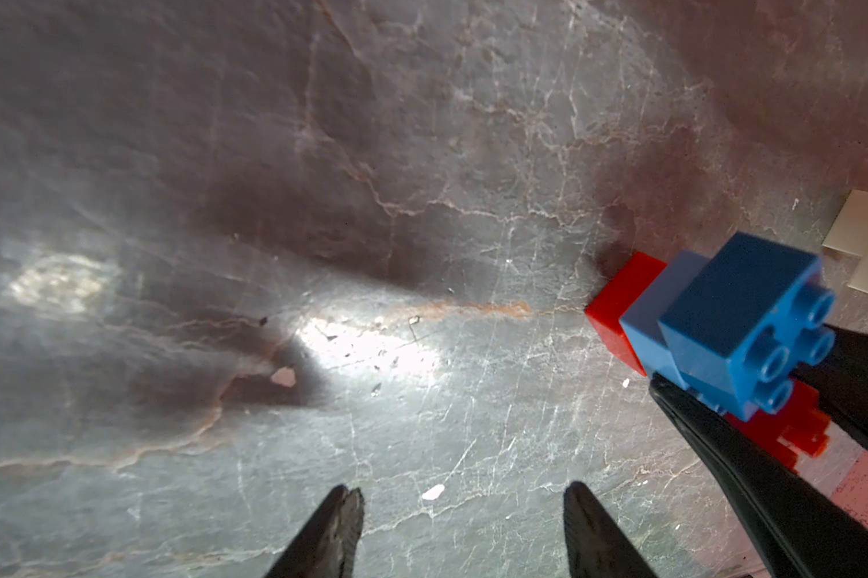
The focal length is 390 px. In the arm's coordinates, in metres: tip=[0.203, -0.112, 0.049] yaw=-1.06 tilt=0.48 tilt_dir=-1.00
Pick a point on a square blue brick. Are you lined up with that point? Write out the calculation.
Square blue brick: pixel (740, 326)
Going straight down, the gripper lands at: (403, 401)
Gap right in the picture ≈ 0.065 m
Gap up in the picture ≈ 0.039 m
Picture right, in the arm's axes = (cos(yaw), sin(yaw)) = (cos(-1.06), sin(-1.06)) = (0.489, -0.872)
Picture up, in the arm's axes = (-sin(yaw), cos(yaw)) = (0.872, 0.489)
Move = gap right × picture right + gap up × picture up = 0.065 × (0.489, -0.872) + 0.039 × (0.872, 0.489) = (0.066, -0.038) m
New position = tip + move = (0.203, -0.112) + (0.066, -0.038) = (0.269, -0.150) m
Distance to move = √(0.066² + (-0.038)²) = 0.076 m
Lined up (within 0.02 m)? 0.076 ≥ 0.02, so no
